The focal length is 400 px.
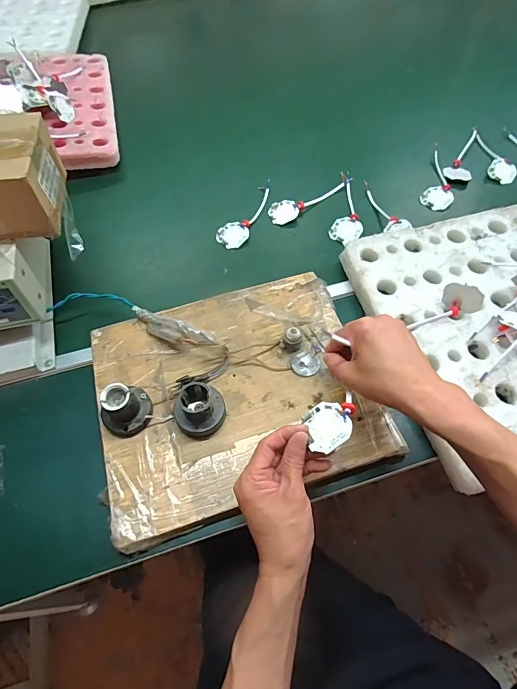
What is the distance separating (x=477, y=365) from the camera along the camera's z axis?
48.6 cm

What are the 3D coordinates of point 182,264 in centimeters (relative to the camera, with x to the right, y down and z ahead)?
(-12.0, -12.6, 63.0)

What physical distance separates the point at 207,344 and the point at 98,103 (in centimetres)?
60.2

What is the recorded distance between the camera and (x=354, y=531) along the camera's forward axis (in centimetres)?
109.9

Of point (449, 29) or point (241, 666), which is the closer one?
point (241, 666)

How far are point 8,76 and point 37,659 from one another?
47.90 inches

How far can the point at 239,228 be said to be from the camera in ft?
2.14

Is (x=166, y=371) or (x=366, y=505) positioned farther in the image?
(x=366, y=505)

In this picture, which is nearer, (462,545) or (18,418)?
(18,418)

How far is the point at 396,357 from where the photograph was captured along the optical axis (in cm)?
37.5

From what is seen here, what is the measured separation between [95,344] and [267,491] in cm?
30.8

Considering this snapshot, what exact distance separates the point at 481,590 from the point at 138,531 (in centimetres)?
102.1

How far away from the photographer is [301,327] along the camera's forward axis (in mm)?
536

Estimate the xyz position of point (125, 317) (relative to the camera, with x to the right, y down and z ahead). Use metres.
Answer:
(-0.193, -0.040, 0.579)

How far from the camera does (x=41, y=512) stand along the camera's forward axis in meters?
0.44

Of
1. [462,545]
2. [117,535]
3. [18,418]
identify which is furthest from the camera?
[462,545]

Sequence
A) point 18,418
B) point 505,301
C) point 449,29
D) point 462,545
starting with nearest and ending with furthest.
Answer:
point 18,418, point 505,301, point 462,545, point 449,29

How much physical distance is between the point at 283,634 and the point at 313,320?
0.35 m

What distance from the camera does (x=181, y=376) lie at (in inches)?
19.80

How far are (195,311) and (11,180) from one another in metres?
0.25

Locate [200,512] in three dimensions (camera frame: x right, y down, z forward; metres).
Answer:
(-0.062, 0.179, 0.424)

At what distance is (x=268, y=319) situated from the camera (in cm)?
54.2

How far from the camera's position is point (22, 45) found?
0.87 m
